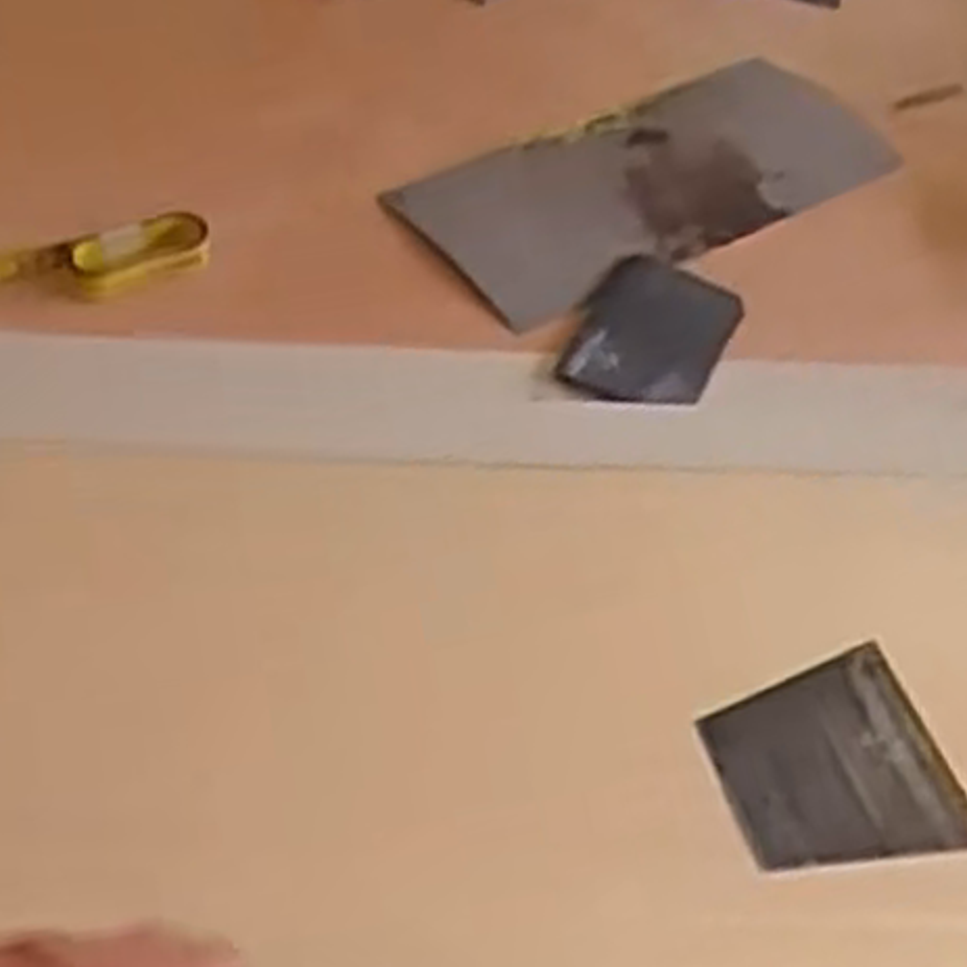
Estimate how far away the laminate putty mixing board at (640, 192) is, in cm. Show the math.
Opposite edges: (449, 265), (851, 107)
Physical size ≈ 26.9 cm
Apparent size = √((851 − 449)² + (265 − 107)²) = 432 px
Focal length ≈ 1580 px
Distance from the camera = focal length × physical size / apparent size = 1580 × 26.9 / 432 = 98.4 cm
